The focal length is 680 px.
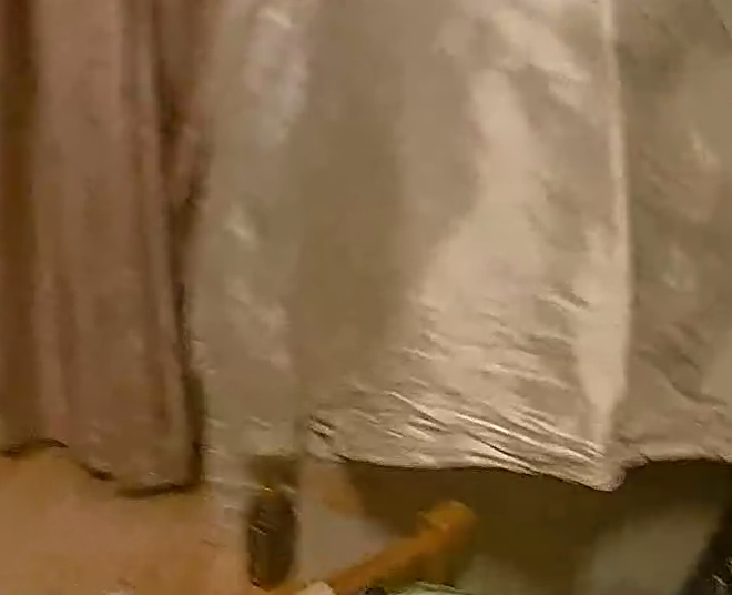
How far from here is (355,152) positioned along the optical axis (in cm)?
63.1

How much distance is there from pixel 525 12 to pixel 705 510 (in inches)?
22.18

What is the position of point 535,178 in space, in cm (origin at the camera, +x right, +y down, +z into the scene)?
(12.0, -8.7, 46.9)

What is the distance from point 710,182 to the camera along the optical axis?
0.502m

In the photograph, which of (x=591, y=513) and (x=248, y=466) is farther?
(x=248, y=466)

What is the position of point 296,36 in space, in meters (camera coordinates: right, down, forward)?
(-0.070, -0.313, 0.766)

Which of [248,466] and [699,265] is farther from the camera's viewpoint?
[248,466]

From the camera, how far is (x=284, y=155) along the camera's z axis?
79.9 centimetres

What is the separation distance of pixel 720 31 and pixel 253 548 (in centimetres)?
95.9

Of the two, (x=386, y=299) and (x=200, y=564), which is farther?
(x=200, y=564)

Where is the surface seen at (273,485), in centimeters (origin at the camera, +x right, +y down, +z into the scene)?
(-14.2, 29.0, 101.9)

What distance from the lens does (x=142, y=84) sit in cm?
104.4

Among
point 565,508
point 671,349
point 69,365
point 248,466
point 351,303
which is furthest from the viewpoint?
point 69,365

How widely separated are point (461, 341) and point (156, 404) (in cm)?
80.9

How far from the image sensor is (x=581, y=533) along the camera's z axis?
0.704 m

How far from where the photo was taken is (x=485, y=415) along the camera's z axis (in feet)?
1.589

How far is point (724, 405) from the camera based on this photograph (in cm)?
57.2

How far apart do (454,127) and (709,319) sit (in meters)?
0.271

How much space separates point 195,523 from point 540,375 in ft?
2.909

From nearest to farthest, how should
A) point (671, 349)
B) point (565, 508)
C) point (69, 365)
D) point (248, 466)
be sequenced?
point (671, 349) → point (565, 508) → point (248, 466) → point (69, 365)

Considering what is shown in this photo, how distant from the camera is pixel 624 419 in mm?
529

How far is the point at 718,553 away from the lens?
0.683 meters

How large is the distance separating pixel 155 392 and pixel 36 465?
355mm
